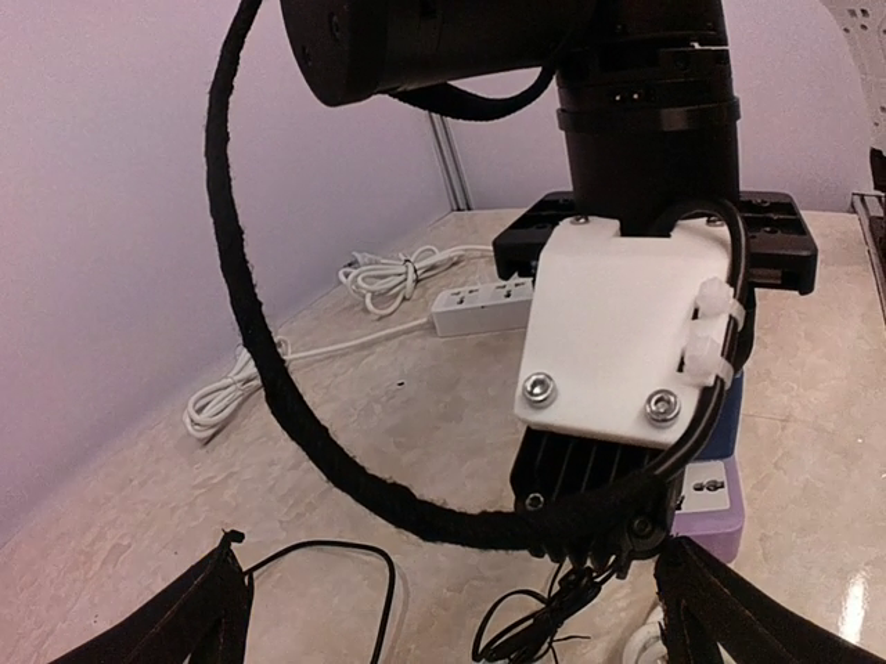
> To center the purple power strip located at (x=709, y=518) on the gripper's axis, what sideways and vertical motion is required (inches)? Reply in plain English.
The gripper should go 5.1 inches to the right and 3.4 inches down.
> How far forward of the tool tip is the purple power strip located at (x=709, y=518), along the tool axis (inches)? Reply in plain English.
3.2 inches from the fingertips.
